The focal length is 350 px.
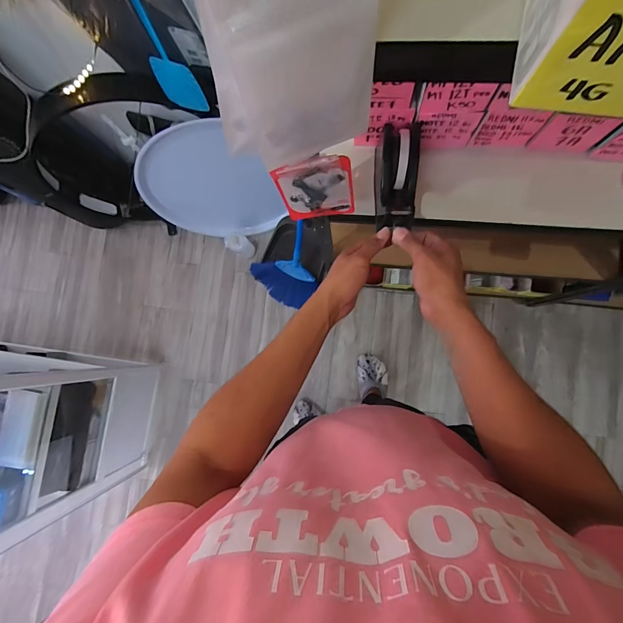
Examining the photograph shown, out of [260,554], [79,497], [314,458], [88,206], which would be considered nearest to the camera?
[260,554]

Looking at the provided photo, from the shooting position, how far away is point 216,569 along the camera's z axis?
183 millimetres

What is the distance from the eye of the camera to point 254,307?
4.785 ft

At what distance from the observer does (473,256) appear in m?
0.923

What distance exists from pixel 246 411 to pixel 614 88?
0.394 meters

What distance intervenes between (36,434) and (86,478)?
0.990ft

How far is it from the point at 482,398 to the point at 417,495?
0.208 meters

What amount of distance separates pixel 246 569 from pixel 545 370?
147.6 centimetres

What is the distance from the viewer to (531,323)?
52.05 inches

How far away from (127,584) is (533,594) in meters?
0.214

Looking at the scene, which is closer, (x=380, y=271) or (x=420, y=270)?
(x=420, y=270)

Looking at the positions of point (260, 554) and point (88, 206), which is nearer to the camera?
point (260, 554)

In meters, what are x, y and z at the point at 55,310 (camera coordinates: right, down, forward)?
(-1.152, -0.003, 1.552)

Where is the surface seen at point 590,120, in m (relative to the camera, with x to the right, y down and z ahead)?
(0.397, -0.272, 0.490)

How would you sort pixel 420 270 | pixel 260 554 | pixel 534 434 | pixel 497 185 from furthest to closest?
pixel 497 185, pixel 420 270, pixel 534 434, pixel 260 554

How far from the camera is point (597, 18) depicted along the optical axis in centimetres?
17.3

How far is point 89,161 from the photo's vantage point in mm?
1191

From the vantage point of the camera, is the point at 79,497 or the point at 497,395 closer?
the point at 497,395

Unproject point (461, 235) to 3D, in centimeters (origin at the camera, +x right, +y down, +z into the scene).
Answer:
(38.3, -19.5, 88.1)

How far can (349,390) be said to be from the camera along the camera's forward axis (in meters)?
1.379

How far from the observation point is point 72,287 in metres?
1.555

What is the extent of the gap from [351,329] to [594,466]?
3.560 ft

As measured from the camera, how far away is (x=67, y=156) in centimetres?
115.1
